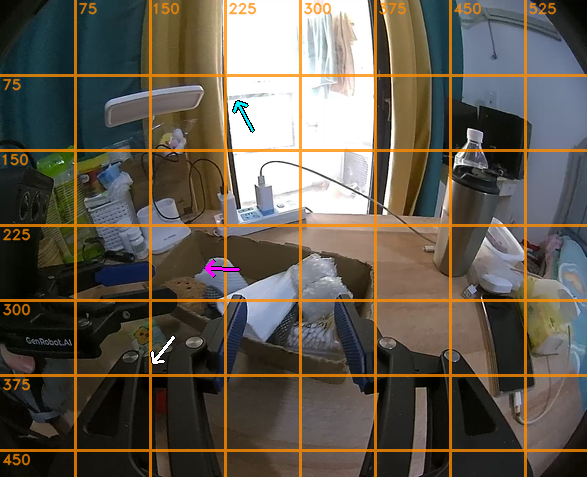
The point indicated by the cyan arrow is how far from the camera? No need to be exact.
160 centimetres.
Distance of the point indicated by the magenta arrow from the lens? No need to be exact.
29 centimetres.
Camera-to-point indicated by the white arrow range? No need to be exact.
7 centimetres.
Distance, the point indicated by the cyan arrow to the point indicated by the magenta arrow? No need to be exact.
179 centimetres.
